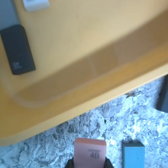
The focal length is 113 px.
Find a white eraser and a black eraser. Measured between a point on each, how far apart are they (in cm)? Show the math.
White eraser: at (35, 3), depth: about 11.4 cm
Black eraser: at (17, 49), depth: about 12.0 cm
Difference across the image: about 4.6 cm
Depth difference = 12.0 - 11.4 = 0.6 cm
Distance = sqrt(difference across the image^2 + depth difference^2) = sqrt(4.6^2 + 0.6^2) = 4.6 cm
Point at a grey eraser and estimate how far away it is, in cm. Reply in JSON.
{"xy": [3, 12], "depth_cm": 11.6}
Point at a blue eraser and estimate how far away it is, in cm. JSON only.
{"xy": [133, 162], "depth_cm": 13.4}
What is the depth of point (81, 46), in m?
0.126
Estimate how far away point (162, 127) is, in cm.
13.7
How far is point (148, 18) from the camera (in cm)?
12.0
